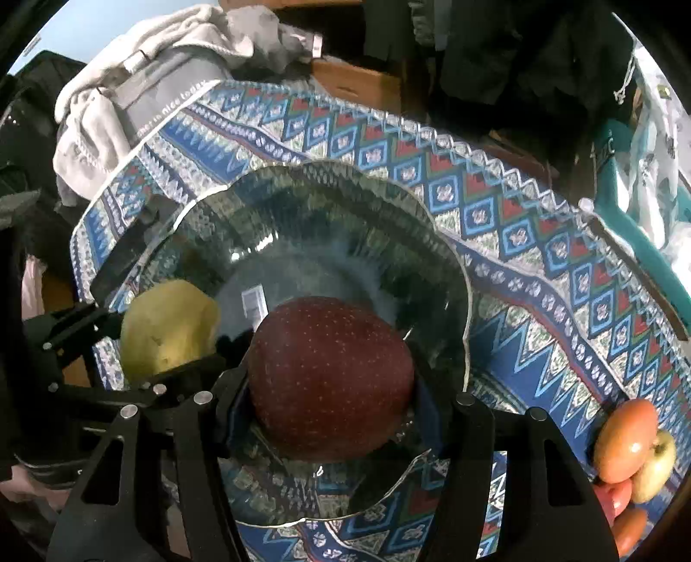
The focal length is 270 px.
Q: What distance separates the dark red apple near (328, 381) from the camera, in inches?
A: 3 inches, roughly.
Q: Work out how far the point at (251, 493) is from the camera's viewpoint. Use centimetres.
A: Roughly 14 centimetres.
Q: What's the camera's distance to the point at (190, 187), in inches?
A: The camera is 11 inches from the point at (190, 187).
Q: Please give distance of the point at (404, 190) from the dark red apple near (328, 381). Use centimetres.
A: Close to 12 centimetres.
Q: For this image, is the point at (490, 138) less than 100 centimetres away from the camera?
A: yep
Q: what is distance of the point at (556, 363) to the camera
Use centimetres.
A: The camera is 12 centimetres from the point at (556, 363).
